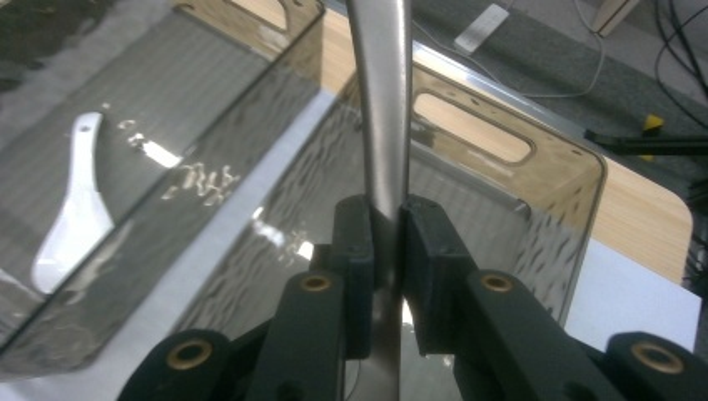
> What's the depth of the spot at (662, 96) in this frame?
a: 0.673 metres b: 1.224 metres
b
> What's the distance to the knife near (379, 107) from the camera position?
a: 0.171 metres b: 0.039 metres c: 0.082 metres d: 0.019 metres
c
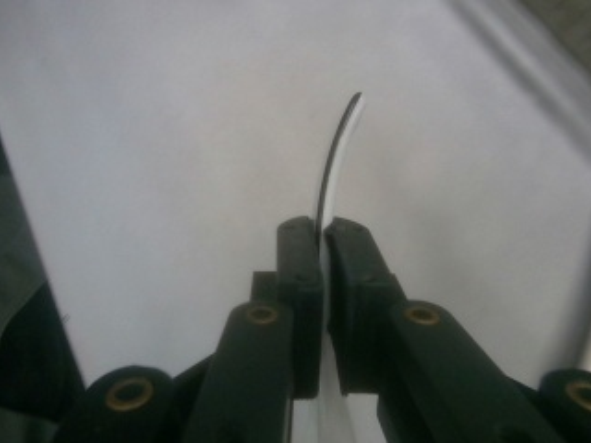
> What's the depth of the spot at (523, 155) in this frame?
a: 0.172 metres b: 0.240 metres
a
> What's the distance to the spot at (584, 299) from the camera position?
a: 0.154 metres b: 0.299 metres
a
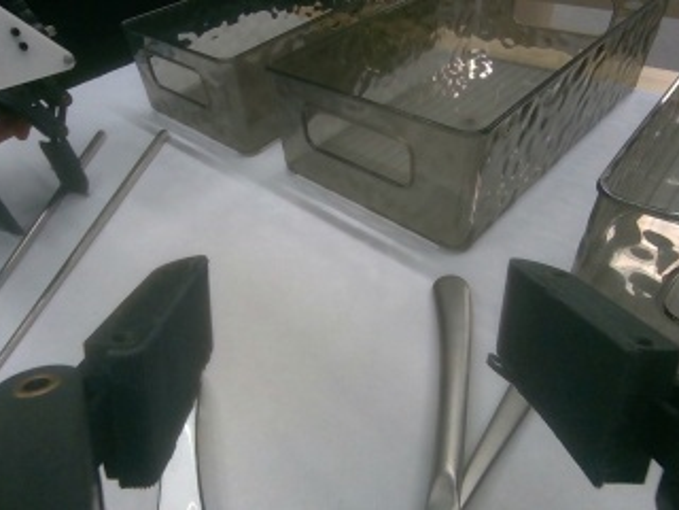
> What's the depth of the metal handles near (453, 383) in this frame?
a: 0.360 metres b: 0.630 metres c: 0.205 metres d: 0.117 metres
c
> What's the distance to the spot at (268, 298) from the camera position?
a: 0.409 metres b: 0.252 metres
b
